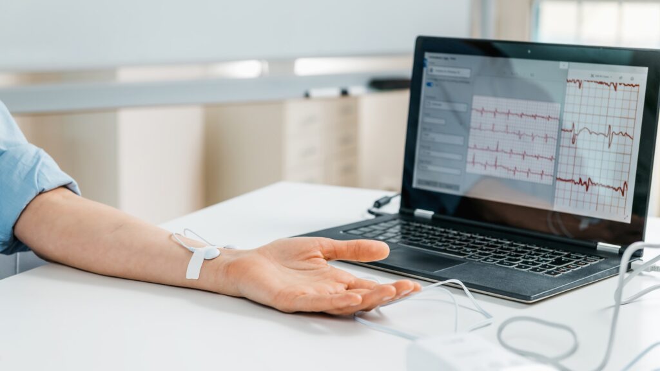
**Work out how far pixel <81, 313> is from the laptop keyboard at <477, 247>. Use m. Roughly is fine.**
About 0.40 m apart.

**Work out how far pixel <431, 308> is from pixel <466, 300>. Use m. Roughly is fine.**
About 0.04 m apart.

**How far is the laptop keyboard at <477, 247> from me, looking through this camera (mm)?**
About 1159 mm.

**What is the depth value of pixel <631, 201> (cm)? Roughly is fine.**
115 cm from the camera.

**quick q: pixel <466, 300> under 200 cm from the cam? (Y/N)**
Y

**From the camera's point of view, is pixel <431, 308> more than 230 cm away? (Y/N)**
N

